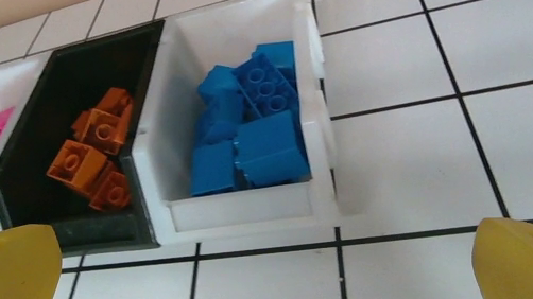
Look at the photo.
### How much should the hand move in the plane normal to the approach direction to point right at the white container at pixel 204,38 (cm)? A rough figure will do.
Left 5 cm, down 5 cm.

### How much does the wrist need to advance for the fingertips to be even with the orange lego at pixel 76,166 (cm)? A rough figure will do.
About 20 cm.

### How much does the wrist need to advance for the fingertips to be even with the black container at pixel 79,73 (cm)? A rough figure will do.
About 29 cm.

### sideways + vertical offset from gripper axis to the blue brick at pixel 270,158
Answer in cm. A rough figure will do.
Right 1 cm, down 8 cm.

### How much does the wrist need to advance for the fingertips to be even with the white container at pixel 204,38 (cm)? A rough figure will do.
About 28 cm.

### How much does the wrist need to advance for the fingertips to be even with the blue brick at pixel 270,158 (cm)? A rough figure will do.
About 15 cm.

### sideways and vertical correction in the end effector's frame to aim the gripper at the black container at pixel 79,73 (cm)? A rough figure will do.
Left 17 cm, down 9 cm.

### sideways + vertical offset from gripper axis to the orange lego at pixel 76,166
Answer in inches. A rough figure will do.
Left 6 in, down 5 in.

